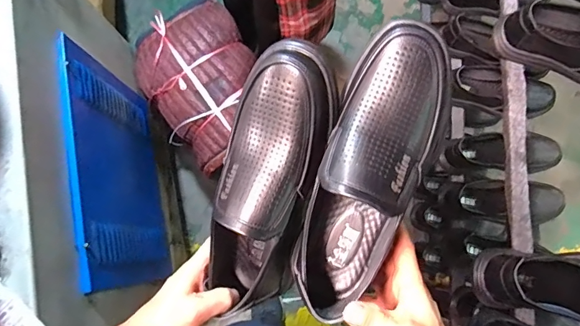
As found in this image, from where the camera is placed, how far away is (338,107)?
364 mm

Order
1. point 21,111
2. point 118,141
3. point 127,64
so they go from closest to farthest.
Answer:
point 21,111, point 118,141, point 127,64

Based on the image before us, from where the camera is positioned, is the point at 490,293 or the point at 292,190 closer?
the point at 292,190

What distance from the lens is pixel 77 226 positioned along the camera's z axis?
69.9cm

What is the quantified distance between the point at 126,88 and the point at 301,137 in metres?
0.819

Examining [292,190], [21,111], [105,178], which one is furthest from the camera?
[105,178]

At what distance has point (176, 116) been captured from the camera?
1105mm

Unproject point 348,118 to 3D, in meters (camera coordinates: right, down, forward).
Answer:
(0.052, -0.039, 0.351)

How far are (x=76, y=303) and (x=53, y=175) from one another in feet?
0.672

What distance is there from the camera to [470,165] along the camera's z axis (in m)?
0.943

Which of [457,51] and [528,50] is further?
[457,51]

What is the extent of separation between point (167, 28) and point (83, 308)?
0.748 metres

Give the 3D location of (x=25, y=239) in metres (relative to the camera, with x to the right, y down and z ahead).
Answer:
(-0.360, 0.104, 0.588)

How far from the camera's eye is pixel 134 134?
100.4 cm

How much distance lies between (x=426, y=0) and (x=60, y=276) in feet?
4.438

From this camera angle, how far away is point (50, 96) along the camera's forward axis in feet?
2.337

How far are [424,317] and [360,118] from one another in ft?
0.587

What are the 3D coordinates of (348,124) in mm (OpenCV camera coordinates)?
(51, -33, 348)

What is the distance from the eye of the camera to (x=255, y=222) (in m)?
0.362

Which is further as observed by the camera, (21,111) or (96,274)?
(96,274)

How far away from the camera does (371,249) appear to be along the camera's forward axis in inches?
15.51

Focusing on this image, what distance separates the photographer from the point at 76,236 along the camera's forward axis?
2.271ft

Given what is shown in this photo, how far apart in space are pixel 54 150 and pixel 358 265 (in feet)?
1.761
